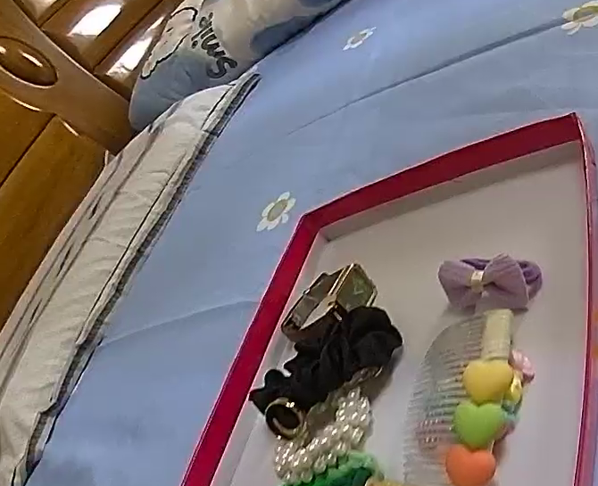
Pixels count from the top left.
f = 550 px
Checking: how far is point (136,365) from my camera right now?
Approximately 0.508 m
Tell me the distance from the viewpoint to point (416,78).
Approximately 0.491 m
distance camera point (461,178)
Approximately 0.334 m
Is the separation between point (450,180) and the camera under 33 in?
Yes
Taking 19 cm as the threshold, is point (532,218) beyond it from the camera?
Yes
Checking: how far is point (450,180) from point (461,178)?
Approximately 0.008 m
